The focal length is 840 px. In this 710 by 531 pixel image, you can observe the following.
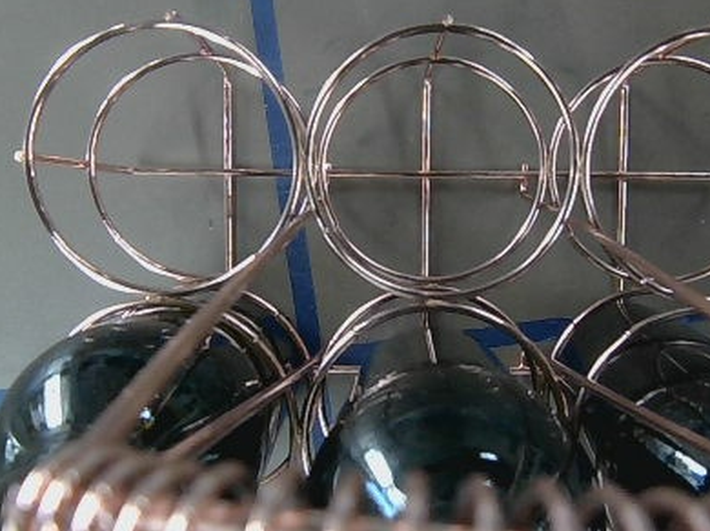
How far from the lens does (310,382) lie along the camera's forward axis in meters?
0.353

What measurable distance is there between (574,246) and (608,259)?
0.054ft

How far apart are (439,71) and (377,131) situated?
38mm

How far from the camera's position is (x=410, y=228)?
1.223ft

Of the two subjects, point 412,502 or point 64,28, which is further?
point 64,28

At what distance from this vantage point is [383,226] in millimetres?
374

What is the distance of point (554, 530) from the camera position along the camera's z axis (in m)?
0.110

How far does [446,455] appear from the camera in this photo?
148 millimetres

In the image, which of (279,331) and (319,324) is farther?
(319,324)

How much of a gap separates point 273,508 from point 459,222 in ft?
1.065

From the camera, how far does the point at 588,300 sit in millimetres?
370

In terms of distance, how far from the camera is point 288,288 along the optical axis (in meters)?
0.380

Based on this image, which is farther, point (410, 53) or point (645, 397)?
point (410, 53)

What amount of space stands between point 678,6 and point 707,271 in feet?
0.384

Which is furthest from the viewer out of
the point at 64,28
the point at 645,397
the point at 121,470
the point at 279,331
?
the point at 64,28

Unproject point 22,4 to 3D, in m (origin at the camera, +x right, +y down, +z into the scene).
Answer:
(-0.145, -0.114, 0.378)

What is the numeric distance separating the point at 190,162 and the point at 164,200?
0.067 feet

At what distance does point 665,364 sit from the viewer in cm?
25.0

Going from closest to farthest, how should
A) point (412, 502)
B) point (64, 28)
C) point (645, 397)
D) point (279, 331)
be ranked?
1. point (412, 502)
2. point (645, 397)
3. point (279, 331)
4. point (64, 28)

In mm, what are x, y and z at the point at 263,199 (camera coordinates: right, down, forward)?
(-41, -30, 377)

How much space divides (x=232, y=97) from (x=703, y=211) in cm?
21.4

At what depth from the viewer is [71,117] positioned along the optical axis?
381 mm

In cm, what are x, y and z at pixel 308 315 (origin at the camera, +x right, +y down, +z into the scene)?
(-2.1, 2.3, 38.0)
